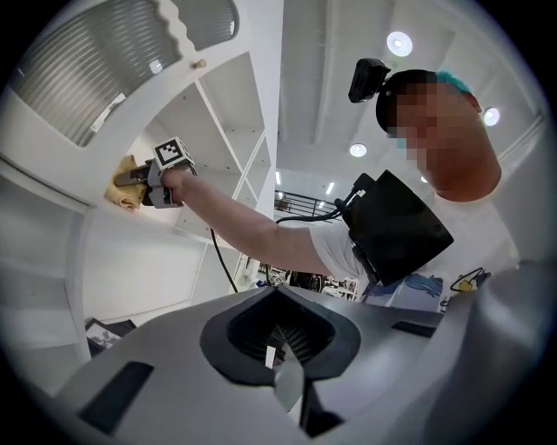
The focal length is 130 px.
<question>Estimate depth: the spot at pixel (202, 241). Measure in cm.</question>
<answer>41.4 cm.</answer>
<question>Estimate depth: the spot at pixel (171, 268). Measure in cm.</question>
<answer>52.9 cm.</answer>
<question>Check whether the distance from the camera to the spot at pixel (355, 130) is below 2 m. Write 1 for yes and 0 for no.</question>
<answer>0</answer>
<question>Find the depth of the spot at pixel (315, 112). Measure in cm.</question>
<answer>337.8 cm.</answer>
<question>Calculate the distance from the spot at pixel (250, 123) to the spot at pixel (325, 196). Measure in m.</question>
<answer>5.435 m.</answer>
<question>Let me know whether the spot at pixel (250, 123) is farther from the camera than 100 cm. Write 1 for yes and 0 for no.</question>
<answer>0</answer>
